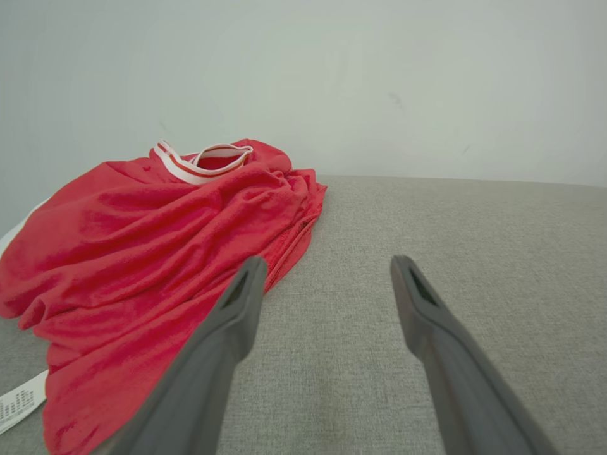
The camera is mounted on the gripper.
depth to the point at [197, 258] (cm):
21.2
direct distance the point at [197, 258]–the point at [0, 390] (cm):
13.3
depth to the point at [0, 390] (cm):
18.0
